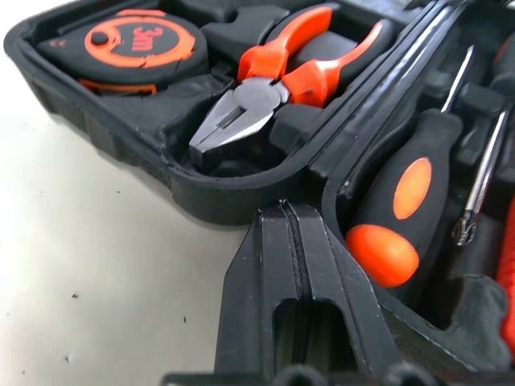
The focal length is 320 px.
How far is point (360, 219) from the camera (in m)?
0.095
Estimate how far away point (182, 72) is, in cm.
12.5
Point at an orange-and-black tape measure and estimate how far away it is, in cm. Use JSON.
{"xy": [133, 51], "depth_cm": 12.5}
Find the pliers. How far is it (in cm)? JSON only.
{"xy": [265, 88], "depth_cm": 12.4}
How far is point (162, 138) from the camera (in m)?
0.101
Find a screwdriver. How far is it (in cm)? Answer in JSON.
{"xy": [400, 212], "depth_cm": 9.4}
